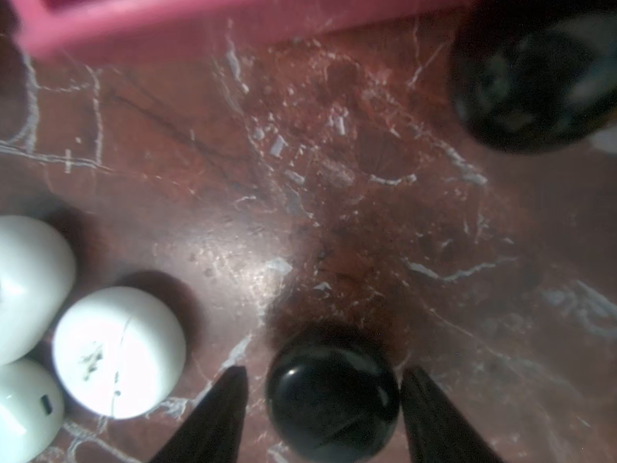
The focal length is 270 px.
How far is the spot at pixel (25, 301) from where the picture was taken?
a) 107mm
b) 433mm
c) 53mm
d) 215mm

a

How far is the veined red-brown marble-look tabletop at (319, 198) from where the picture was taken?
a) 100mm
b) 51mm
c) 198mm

a

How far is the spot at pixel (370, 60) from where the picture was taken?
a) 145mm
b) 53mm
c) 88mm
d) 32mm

c

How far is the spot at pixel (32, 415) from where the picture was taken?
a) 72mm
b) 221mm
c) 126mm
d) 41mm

c

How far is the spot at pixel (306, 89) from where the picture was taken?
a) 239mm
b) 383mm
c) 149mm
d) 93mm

d

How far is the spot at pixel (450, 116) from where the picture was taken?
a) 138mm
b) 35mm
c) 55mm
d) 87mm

d

